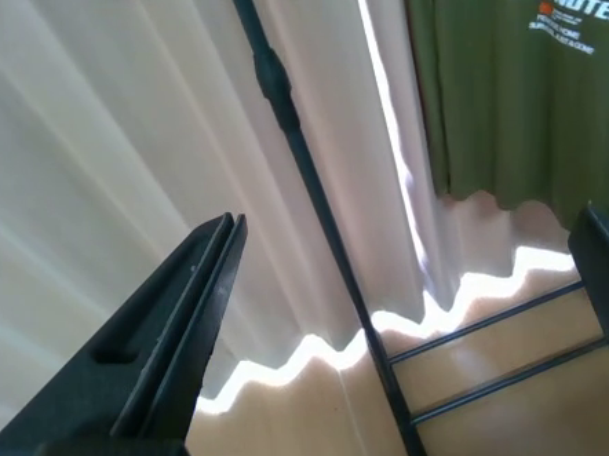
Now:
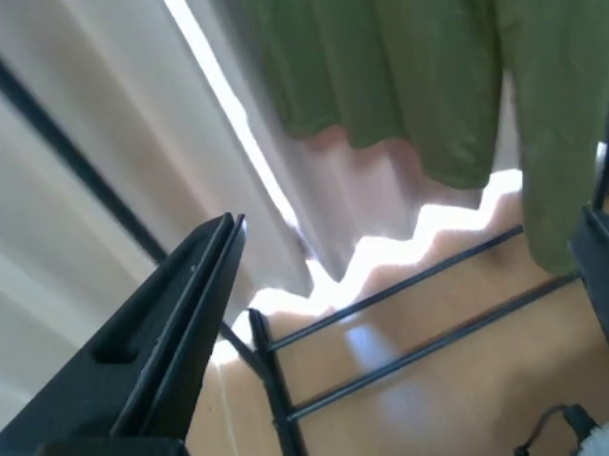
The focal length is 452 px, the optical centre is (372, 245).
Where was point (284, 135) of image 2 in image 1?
[434, 196]
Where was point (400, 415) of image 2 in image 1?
[506, 428]
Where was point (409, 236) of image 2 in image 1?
[509, 274]
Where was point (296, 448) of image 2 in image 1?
[418, 449]
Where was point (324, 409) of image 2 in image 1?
[438, 418]
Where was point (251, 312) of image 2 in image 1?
[368, 330]
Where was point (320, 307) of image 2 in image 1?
[428, 331]
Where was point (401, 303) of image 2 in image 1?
[501, 332]
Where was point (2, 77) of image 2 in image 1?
[308, 166]
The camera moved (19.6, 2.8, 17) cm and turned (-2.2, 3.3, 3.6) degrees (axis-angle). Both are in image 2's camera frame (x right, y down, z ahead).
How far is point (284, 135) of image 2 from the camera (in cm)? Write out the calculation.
Match in image 1: (434, 196)
Lens distortion: small
Corrected for the turn = (434, 196) rotated by (2.2, -3.3, -3.6) degrees = (404, 176)
Parallax in x = 404 − 284 = 120 px
Pixels from centre = 404 − 372 = 32 px
Depth = (focal length × move right − pixels from centre × move ahead) / parallax = (452 × 19.6 − 32 × 17) / 120 = (8859.2 − 544) / 120 = 8315.2 / 120 = 69.3 cm
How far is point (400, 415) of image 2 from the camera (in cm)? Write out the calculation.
Match in image 1: (506, 428)
Lens distortion: small
Corrected for the turn = (506, 428) rotated by (2.2, -3.3, -3.6) degrees = (487, 398)
Parallax in x = 487 − 400 = 87 px
Pixels from centre = 487 − 372 = 115 px
Depth = (focal length × move right − pixels from centre × move ahead) / parallax = (452 × 19.6 − 115 × 17) / 87 = (8859.2 − 1955) / 87 = 6904.2 / 87 = 79.4 cm
